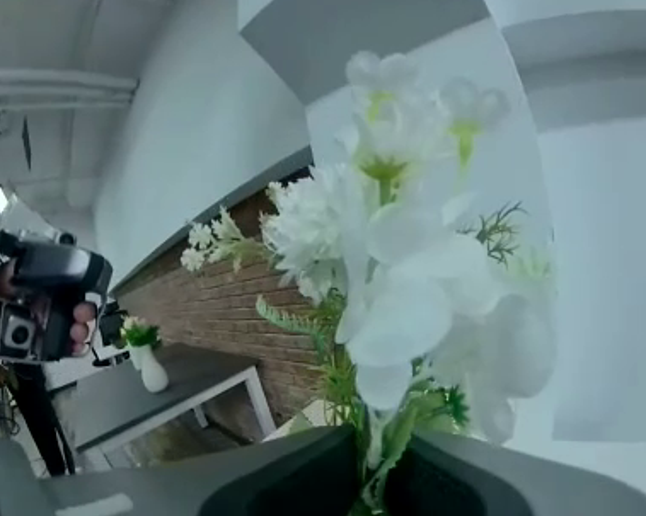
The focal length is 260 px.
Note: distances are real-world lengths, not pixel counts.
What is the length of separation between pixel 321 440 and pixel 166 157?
5.205 feet

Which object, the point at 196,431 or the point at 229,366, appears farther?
the point at 196,431

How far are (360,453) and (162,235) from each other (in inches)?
64.77

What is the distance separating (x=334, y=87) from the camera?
1.682 ft

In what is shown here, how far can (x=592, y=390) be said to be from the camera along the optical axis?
0.321m

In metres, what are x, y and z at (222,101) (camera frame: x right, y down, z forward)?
(-0.383, -0.583, 0.907)

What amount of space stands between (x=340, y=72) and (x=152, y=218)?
1.490 meters

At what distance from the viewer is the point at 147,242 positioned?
1.656 m

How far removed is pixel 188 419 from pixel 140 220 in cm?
178.3

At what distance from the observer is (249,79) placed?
0.797 m

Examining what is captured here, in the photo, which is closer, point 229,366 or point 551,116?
point 551,116

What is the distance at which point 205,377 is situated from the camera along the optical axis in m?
1.084

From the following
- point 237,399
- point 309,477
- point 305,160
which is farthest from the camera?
point 237,399

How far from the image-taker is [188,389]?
3.187 feet

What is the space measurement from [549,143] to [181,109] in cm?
143.6

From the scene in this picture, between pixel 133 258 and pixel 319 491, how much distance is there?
98.07 inches

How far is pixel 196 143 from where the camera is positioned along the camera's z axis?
104.6 cm

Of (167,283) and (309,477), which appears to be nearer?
(309,477)

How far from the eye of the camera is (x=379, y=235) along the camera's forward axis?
0.085 m

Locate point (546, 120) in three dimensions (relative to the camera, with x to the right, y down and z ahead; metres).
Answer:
(0.437, -0.310, 0.390)

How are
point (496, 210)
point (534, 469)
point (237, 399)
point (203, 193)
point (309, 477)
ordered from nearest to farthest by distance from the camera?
point (534, 469) → point (309, 477) → point (496, 210) → point (203, 193) → point (237, 399)

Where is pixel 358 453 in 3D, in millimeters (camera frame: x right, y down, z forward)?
(11, 76, 82)

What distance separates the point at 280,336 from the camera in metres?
1.043
